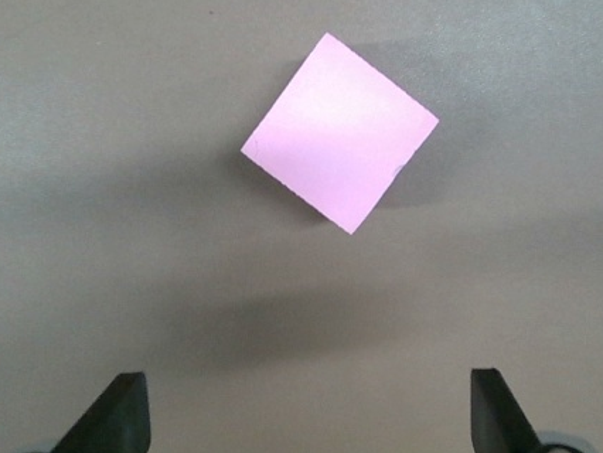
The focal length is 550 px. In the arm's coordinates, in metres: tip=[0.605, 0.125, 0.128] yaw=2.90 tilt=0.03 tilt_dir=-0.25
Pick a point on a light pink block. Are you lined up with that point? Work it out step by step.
Light pink block: at (341, 129)
Where the gripper would land: (333, 260)
Gap right in the picture ≈ 0.007 m
Gap up in the picture ≈ 0.072 m
Picture right, in the arm's axes = (cos(yaw), sin(yaw)) = (cos(2.90), sin(2.90)) = (-0.971, 0.239)
Picture up, in the arm's axes = (-sin(yaw), cos(yaw)) = (-0.239, -0.971)
Move = gap right × picture right + gap up × picture up = 0.007 × (-0.971, 0.239) + 0.072 × (-0.239, -0.971) = (-0.024, -0.068) m
New position = tip + move = (0.605, 0.125) + (-0.024, -0.068) = (0.581, 0.057) m
Length of the move = √((-0.024)² + (-0.068)²) = 0.072 m
Lined up (within 0.02 m)? 0.072 ≥ 0.02, so no
